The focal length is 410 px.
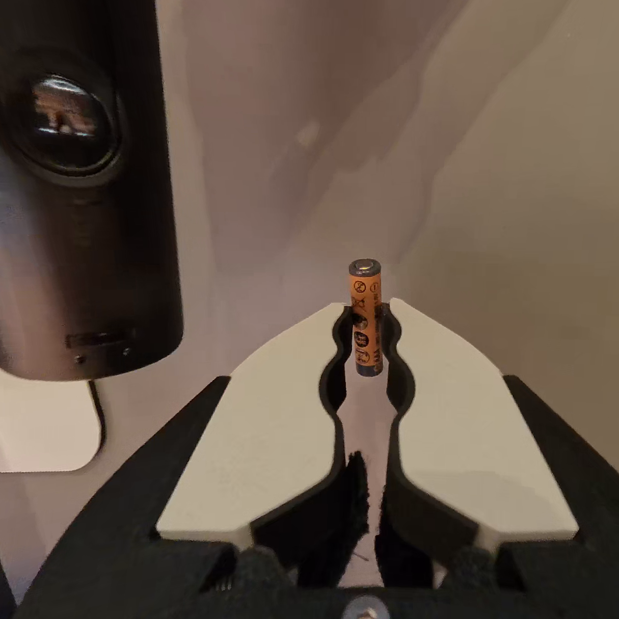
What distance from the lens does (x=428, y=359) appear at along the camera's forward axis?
9.5 centimetres

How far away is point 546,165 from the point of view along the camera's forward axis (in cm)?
14.6

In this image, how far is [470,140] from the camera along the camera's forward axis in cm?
15.4

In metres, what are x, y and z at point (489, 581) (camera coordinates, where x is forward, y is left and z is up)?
(0.050, -0.025, -0.037)

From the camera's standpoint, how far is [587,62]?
138mm

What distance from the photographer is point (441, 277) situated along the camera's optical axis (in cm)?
16.5

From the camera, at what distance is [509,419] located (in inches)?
2.98

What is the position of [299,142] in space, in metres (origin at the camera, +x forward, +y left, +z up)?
(0.176, 0.001, 0.067)

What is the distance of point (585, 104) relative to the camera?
0.140 m

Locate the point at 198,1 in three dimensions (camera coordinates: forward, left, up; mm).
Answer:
(179, 40, 119)

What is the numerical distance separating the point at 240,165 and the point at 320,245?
4.7cm

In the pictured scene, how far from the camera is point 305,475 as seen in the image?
0.070m

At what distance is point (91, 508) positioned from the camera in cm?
7.0
